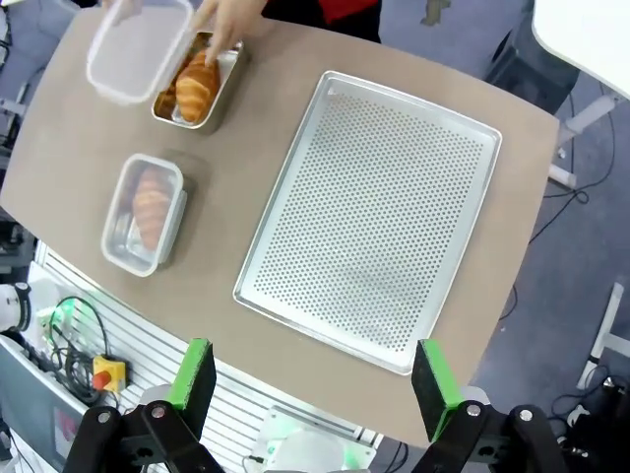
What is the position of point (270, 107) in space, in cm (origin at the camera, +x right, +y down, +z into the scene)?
(-7.7, -22.9, 57.1)

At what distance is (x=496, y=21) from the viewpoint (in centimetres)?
135.9

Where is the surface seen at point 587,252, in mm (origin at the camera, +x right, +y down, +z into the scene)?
(1202, 40, 1259)

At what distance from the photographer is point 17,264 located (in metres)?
1.534

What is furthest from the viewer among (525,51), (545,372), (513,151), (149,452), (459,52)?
(459,52)

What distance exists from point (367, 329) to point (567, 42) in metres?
0.657

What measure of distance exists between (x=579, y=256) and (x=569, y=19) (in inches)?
44.86

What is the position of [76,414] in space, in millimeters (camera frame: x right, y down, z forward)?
(-643, 457, 724)

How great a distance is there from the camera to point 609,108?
0.649 metres

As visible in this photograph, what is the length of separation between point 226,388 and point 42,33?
3.071 m

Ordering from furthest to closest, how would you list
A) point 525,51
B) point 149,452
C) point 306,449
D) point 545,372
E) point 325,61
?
point 545,372 → point 525,51 → point 306,449 → point 325,61 → point 149,452

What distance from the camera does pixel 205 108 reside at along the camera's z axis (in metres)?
0.572

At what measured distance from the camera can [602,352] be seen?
1.218 meters

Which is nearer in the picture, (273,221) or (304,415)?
(273,221)

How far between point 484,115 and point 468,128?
0.131 feet

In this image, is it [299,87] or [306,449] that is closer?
[299,87]

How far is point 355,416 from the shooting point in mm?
531

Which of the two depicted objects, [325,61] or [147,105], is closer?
[325,61]

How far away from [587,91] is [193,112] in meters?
1.772

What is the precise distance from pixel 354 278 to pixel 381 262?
0.047m

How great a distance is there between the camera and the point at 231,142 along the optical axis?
581 millimetres

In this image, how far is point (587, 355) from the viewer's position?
1.236 m

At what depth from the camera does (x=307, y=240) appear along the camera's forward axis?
0.552 metres
